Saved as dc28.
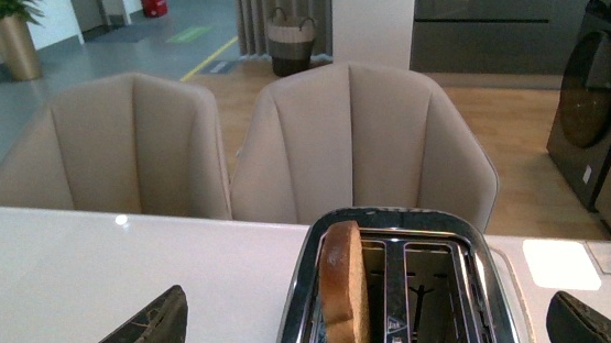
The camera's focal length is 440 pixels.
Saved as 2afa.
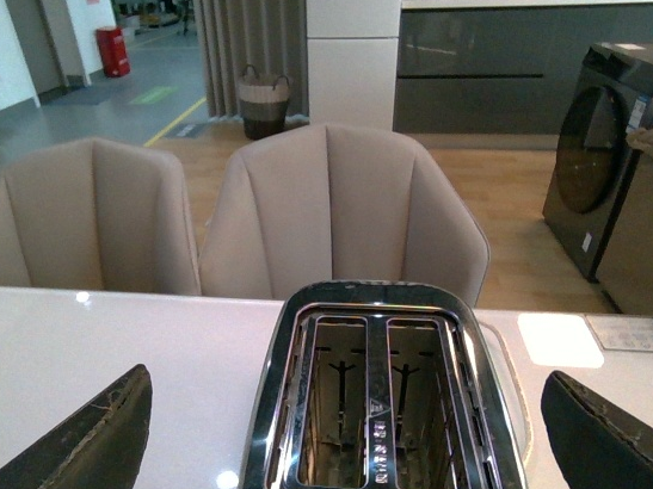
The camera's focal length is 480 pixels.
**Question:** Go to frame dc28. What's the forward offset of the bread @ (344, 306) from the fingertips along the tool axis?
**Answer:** 11.4 cm

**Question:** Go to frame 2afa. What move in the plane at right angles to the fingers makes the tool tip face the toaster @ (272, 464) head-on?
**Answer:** Left: 2.7 cm and down: 14.7 cm

